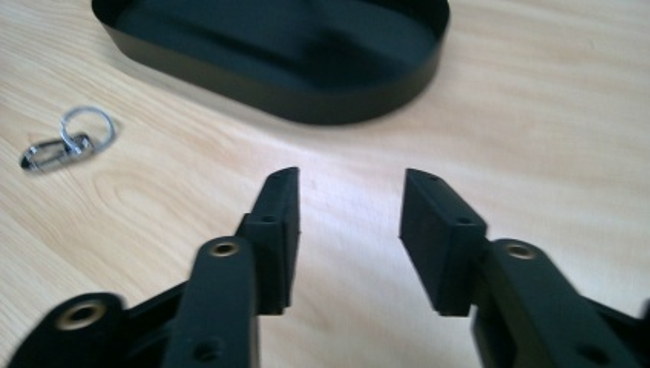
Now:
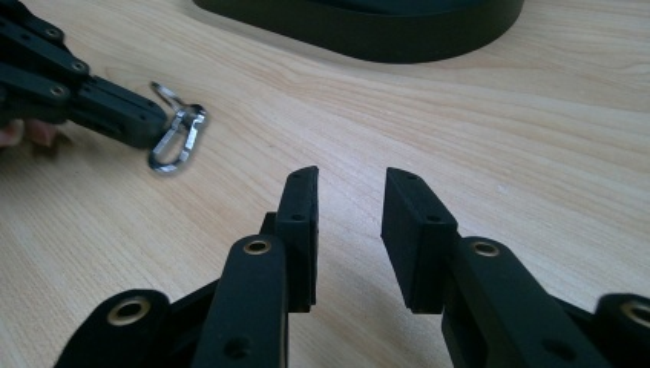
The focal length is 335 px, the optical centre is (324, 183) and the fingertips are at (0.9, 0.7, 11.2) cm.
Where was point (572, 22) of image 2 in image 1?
[481, 82]
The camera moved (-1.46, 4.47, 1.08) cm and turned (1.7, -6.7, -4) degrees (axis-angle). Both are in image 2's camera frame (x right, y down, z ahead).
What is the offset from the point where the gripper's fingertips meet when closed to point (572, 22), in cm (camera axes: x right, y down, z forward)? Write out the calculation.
Same point in image 1: (481, 82)
Lens distortion: small
Without the rotation = (481, 82) rotated by (-1.7, 6.7, 4) degrees = (537, 100)
Disparity in y = 100 - 22 = 78 px
Pixels from centre = 100 - 183 = -83 px
Depth = (focal length × move down - pixels from centre × move ahead) / disparity = (335 × 4.47 - (-83) × 1.08) / 78 = (1497.45 - (-89.64)) / 78 = 1587.09 / 78 = 20.3 cm
Right of the camera ≈ 15.2 cm
Down from the camera ≈ -10.0 cm
Offset = (right, down, depth) - fingertips = (15.2, -10.0, 20.3) - (0.9, 0.7, 11.2) = (14.3, -10.7, 9.1) cm
Would closing now pinch that exact spot? no
